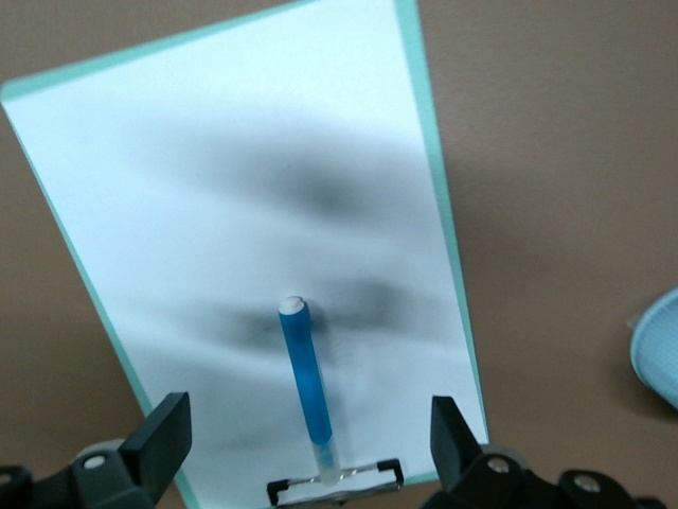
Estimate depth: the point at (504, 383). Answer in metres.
0.268 metres
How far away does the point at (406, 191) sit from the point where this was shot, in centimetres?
23.1 centimetres
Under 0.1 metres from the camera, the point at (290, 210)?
nope
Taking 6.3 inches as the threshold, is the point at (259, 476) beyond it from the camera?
yep
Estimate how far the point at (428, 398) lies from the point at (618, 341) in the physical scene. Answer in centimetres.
12.6 centimetres
